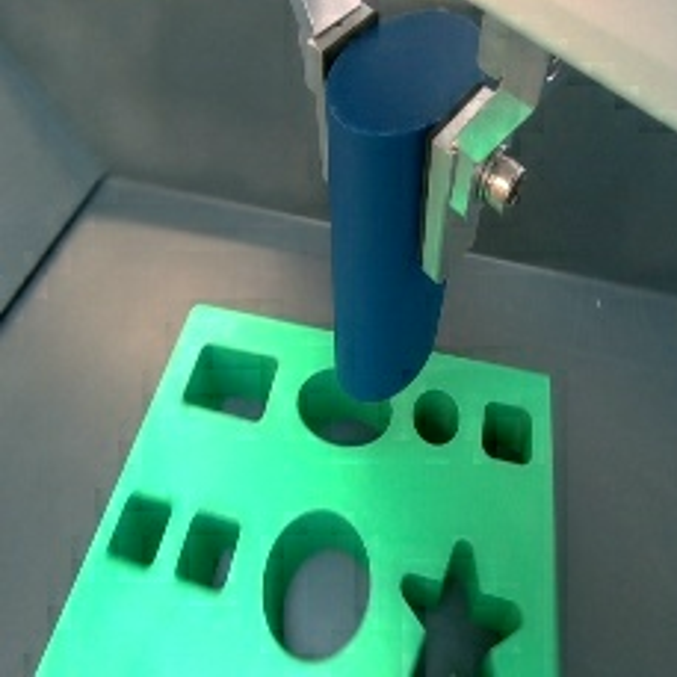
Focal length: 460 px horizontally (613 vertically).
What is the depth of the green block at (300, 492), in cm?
24.6
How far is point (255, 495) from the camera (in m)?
0.245
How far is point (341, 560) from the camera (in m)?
0.268
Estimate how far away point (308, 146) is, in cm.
38.5
